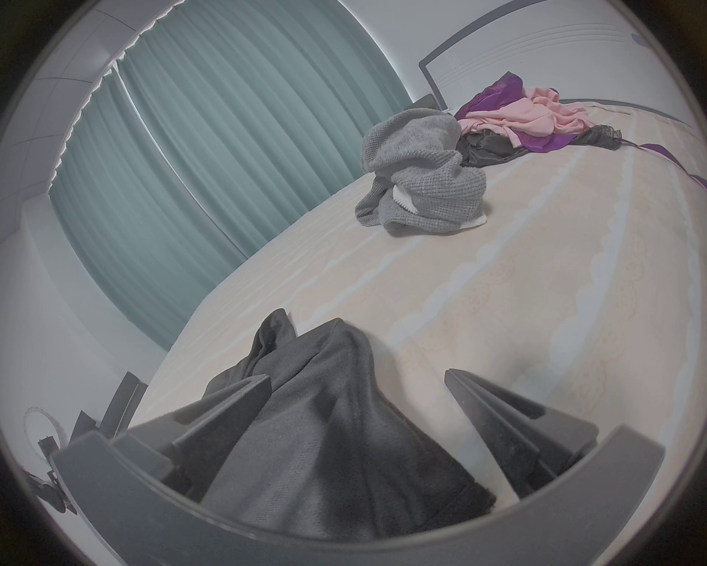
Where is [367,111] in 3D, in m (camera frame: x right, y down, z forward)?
(0.105, -1.212, 1.070)

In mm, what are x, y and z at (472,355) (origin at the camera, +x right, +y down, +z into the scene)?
(59, 35, 81)

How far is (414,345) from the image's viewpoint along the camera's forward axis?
0.10m

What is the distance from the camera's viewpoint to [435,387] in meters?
0.08

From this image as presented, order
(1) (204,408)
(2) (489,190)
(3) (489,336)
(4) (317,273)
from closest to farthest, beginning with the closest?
(1) (204,408), (3) (489,336), (2) (489,190), (4) (317,273)

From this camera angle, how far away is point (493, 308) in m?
0.09

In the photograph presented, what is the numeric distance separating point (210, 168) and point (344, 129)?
38.22 inches

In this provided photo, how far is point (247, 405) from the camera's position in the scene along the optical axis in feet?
0.22

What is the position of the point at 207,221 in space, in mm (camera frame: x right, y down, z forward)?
(-1084, -457, 1173)

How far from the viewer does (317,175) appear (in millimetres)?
1214

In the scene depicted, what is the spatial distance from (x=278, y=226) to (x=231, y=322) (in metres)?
1.16

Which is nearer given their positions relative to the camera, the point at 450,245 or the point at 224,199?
the point at 450,245

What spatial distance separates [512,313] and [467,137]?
326mm

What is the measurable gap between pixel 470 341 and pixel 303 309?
0.548 feet

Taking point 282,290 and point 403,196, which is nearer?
point 403,196

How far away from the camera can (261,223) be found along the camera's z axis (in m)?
1.28

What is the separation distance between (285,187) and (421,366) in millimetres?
1412

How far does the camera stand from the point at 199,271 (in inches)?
52.62

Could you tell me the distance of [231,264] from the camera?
1.38m

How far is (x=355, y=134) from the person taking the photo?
113.2cm

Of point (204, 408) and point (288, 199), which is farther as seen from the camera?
point (288, 199)

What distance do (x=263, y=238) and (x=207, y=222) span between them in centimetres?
46.0

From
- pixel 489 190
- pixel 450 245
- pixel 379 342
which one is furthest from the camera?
pixel 489 190
